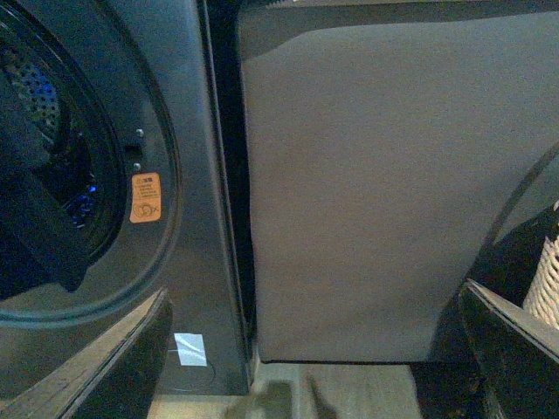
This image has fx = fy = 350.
Is the orange sticker right of the gripper or left of it?
left
Distance, please: fingertips to the washing machine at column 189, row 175. Report lengths in mm. Just the number.
312
how far forward along the gripper's pointing direction is the orange sticker relative to the finger tips
Report lengths in mm. Just the number.
283
